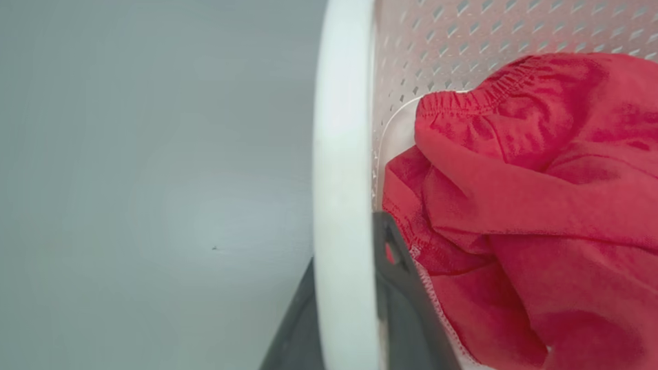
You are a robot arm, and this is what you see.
### How far would I have to move to get from the surface at (37, 284) to the surface at (127, 274) in a straight line in m?
roughly 0.056 metres

### The surface at (531, 29) vs the surface at (24, 7): is the first one nearer the camera?
yes

### distance camera the surface at (156, 37)
Give it in m.
roughly 0.245 metres

### Tell me the distance from the viewpoint to the surface at (37, 284). Give it in m.
roughly 0.216 metres

